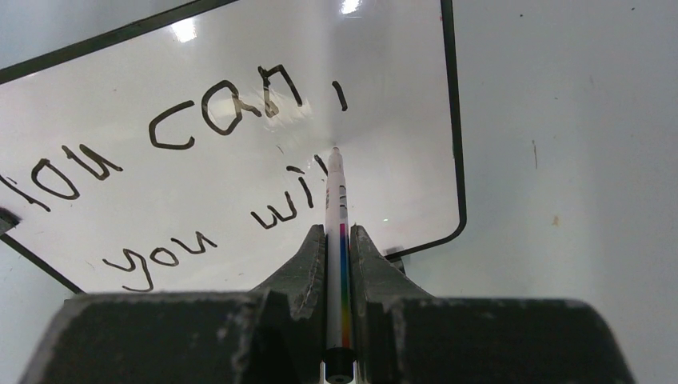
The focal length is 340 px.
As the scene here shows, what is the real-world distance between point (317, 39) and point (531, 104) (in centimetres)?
22.1

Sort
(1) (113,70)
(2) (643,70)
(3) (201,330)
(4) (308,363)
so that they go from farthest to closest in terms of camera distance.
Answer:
(2) (643,70), (1) (113,70), (4) (308,363), (3) (201,330)

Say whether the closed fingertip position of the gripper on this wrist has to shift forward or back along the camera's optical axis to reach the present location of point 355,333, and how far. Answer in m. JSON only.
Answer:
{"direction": "back", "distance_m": 0.057}

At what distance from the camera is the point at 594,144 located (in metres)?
0.288

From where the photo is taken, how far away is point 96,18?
1.234 feet

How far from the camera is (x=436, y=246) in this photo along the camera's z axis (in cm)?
27.6

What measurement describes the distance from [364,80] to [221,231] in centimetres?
14.1

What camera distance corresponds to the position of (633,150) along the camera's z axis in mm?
283

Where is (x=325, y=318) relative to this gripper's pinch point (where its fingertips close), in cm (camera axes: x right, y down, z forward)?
(-0.4, 1.8, -5.2)

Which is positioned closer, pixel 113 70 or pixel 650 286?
pixel 113 70

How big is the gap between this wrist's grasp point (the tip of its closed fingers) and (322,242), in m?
0.030

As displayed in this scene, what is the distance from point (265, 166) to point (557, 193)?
241 millimetres

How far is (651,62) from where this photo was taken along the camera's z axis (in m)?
0.291

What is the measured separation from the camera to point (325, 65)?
0.176 metres

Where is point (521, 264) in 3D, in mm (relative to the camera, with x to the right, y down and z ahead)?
(149, 59, 282)

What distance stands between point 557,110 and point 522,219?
100 millimetres

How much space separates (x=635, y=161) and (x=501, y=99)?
11.8 centimetres

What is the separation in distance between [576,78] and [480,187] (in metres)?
0.128

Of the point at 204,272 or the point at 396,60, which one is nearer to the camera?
the point at 396,60

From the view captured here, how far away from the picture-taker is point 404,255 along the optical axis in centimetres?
27.7

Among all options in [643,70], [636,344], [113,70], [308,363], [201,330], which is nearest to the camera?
[201,330]

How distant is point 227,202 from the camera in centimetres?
22.4

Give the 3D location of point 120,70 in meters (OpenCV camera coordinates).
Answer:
(-0.108, -0.060, 0.166)

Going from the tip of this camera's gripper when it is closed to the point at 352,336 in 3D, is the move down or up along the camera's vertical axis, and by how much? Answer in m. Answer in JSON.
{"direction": "down", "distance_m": 0.021}

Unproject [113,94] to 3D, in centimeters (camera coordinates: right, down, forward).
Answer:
(-11.6, -5.0, 17.2)

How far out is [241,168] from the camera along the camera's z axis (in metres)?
0.209

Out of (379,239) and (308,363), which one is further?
(379,239)
